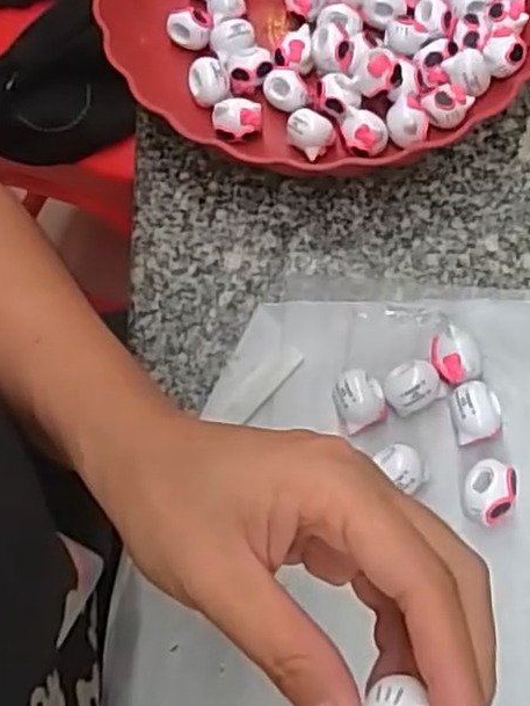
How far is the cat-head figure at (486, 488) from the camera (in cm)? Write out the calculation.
Edges: (489, 458), (489, 526)
Real size ≈ 2.9 cm
Size in pixels = 526 − 458 = 68 px
Focal length ≈ 760 px
Depth = focal length × real size ÷ size in pixels = 760 × 2.9 ÷ 68 = 32.4 cm
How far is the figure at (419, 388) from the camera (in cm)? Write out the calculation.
Edges: (386, 402), (436, 370)
Real size ≈ 2.6 cm
Size in pixels = √((436 − 386)² + (402 − 370)²) = 59 px
Depth = focal length × real size ÷ size in pixels = 760 × 2.6 ÷ 59 = 33.5 cm
